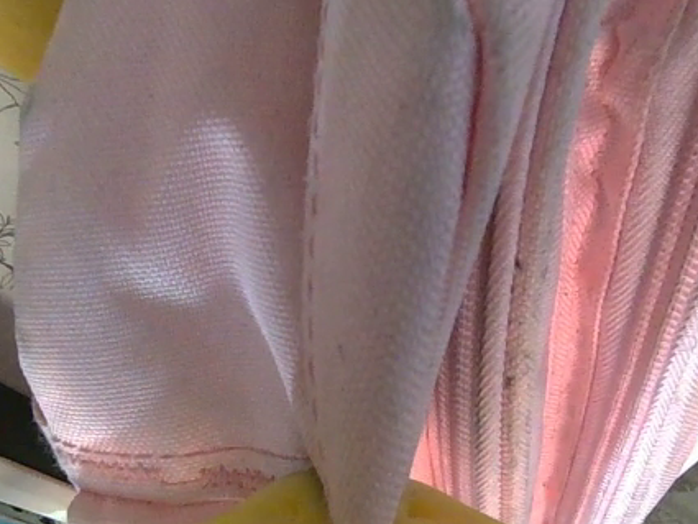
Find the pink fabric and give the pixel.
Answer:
(220, 212)

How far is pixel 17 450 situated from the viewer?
0.161 m

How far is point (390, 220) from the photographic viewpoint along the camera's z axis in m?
0.065

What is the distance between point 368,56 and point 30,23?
0.113 meters

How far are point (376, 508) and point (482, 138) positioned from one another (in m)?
0.041

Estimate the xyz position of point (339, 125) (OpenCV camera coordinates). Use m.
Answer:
(-0.001, -0.014, 0.068)

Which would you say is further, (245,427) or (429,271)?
(245,427)

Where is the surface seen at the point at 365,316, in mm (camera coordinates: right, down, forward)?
(2, 6, 67)

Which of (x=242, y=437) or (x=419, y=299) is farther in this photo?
(x=242, y=437)

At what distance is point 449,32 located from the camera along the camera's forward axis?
6.1 cm

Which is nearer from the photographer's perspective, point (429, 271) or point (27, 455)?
point (429, 271)

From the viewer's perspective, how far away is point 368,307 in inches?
2.64

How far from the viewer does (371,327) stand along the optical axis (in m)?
0.067

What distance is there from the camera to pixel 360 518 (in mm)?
69

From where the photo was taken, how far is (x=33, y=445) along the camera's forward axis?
17.1 centimetres

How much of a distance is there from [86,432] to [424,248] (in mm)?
70

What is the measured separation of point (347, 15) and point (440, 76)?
12mm

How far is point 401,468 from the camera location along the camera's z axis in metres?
0.069
